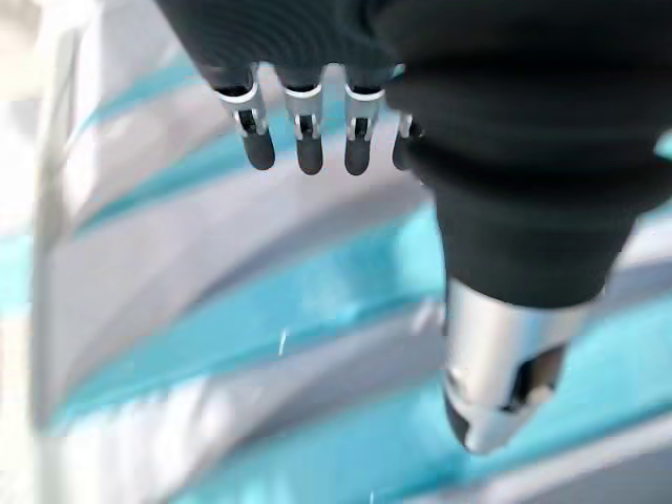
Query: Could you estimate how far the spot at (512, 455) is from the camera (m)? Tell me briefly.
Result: Depth: 0.085 meters.
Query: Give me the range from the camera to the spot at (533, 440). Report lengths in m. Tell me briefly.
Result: It's 0.086 meters away.
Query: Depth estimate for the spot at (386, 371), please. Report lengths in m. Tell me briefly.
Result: Estimated at 0.101 meters.
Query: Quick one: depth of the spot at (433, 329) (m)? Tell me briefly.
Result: It's 0.103 meters away.
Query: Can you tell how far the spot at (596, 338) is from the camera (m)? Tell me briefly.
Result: The spot at (596, 338) sits about 0.093 meters away.
